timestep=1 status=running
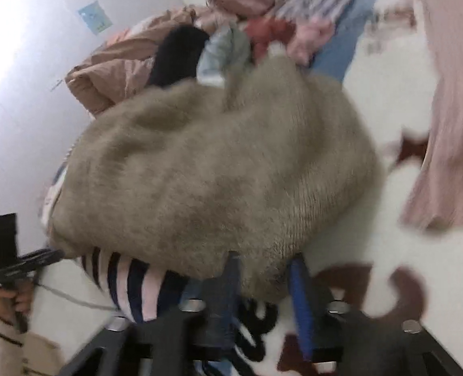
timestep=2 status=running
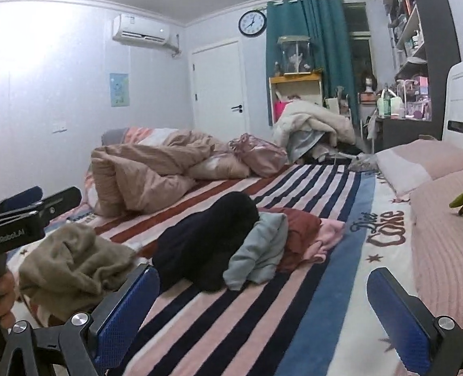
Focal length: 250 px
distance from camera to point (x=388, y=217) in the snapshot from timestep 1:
138 millimeters.
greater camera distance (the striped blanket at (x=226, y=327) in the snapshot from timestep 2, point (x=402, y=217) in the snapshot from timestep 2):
Point (x=402, y=217) in the snapshot from timestep 2.
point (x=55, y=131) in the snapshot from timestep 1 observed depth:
1928 millimeters.
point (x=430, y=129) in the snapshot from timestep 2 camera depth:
1112 millimeters.
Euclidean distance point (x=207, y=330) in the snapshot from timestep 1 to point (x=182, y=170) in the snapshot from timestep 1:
115 millimeters.
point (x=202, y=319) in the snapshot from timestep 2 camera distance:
374 millimeters.
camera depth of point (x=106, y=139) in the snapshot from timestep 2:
1335 millimeters.
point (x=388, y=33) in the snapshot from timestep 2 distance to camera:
2136 millimeters.
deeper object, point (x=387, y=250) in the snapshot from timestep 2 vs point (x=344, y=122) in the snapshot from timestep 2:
Point (x=344, y=122) in the snapshot from timestep 2.
